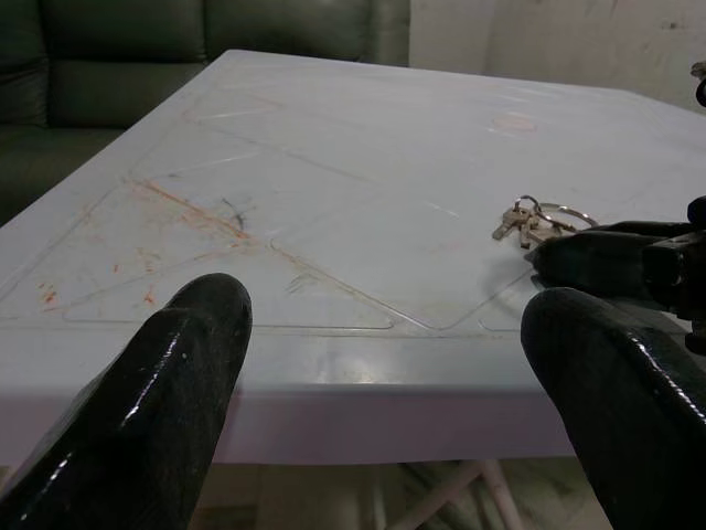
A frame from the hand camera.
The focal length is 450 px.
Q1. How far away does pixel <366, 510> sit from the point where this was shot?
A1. 85.3 cm from the camera.

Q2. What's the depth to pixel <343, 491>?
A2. 88.3 cm from the camera.

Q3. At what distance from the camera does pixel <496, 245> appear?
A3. Somewhere near 25.9 cm.

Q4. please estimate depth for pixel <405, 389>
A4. Somewhere near 16.5 cm.

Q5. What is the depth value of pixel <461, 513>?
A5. Its depth is about 87.4 cm.

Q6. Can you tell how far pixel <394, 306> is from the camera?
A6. The depth is 20.4 cm.

